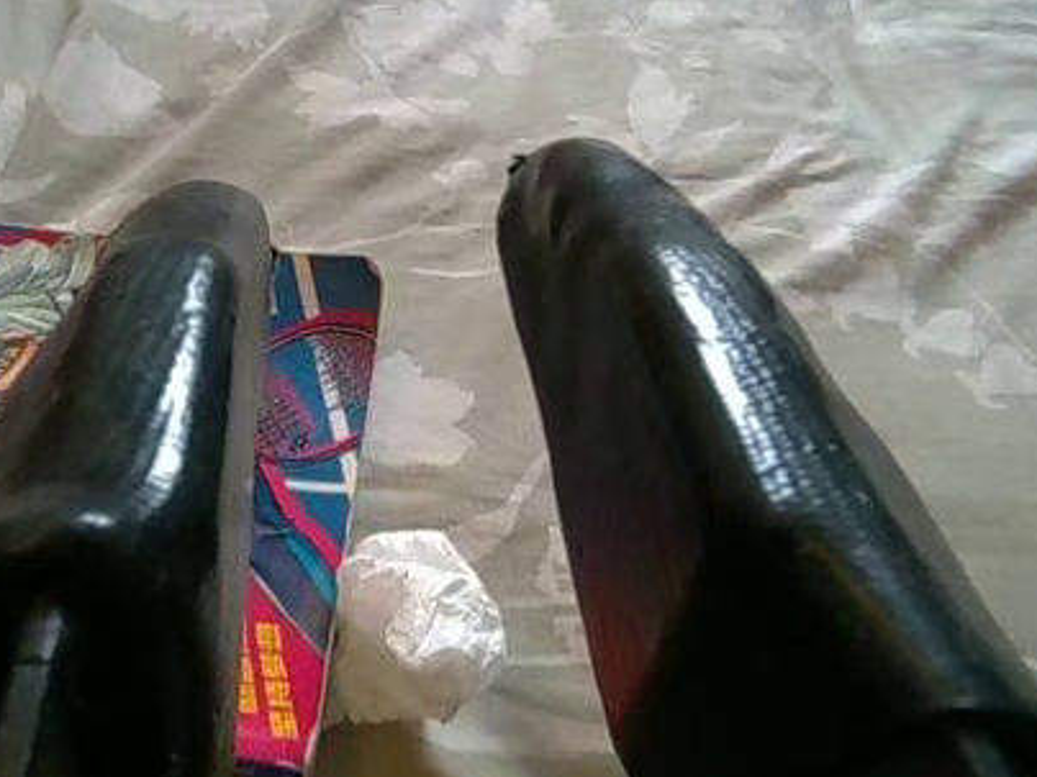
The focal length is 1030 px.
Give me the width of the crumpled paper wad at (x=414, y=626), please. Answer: 1.6 inches
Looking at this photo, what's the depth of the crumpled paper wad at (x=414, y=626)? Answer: 8.9 inches
